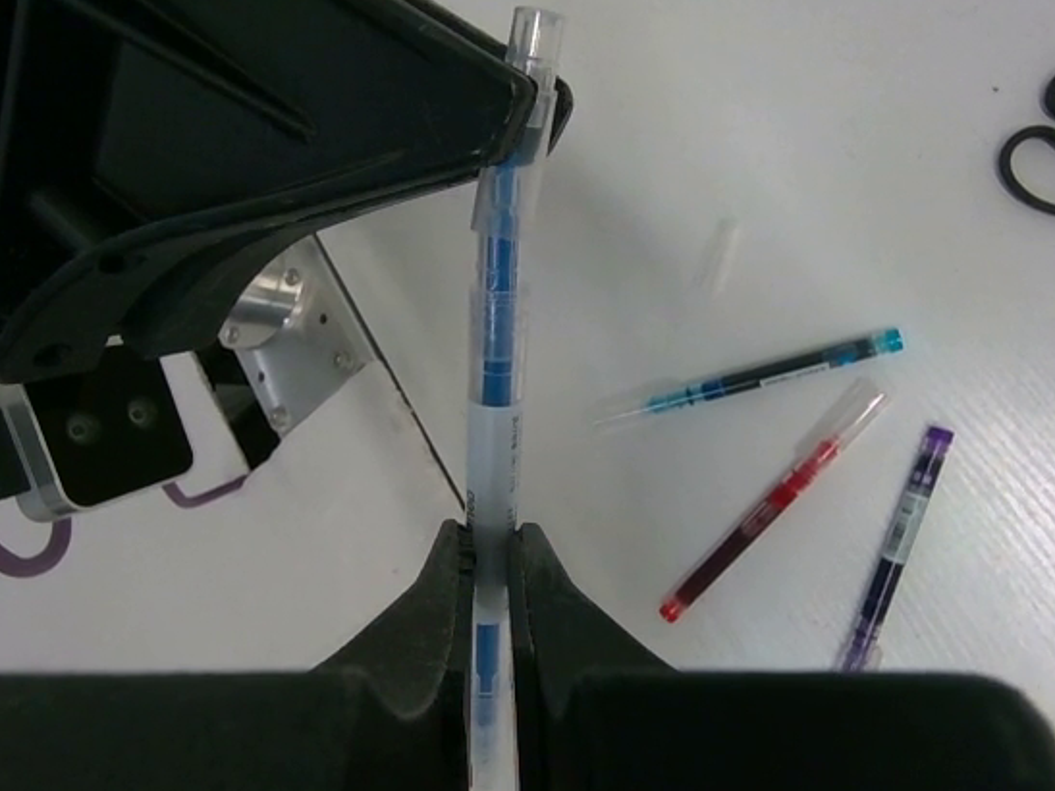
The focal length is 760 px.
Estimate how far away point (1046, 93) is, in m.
0.291
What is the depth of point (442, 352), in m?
0.422
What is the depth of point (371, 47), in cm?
10.9
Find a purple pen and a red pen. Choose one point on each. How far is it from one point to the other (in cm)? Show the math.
Purple pen: at (924, 473), depth ~ 30.5 cm
Red pen: at (865, 400), depth ~ 32.1 cm
Offset in the image plane ~ 3.5 cm
Depth offset = 32.1 - 30.5 = 1.6 cm
Distance = sqrt(offset in the image plane**2 + depth offset**2) = sqrt(3.5**2 + 1.6**2) = 3.8 cm
